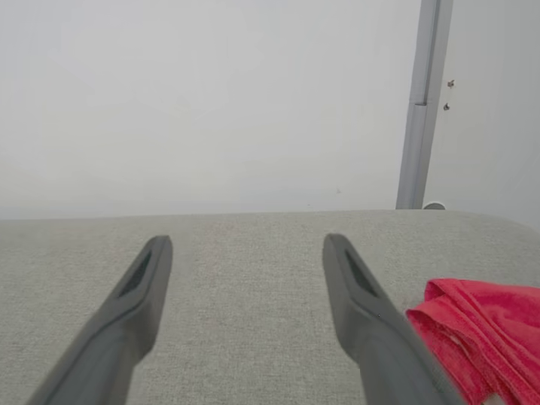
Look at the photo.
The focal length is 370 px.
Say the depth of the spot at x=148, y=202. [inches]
26.2in
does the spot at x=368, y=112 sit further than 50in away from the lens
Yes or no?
no
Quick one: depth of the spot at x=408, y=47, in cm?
55.8cm
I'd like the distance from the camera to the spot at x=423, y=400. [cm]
6.9cm
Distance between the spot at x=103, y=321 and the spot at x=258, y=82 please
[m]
0.544m
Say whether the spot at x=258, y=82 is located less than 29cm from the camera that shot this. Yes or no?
no
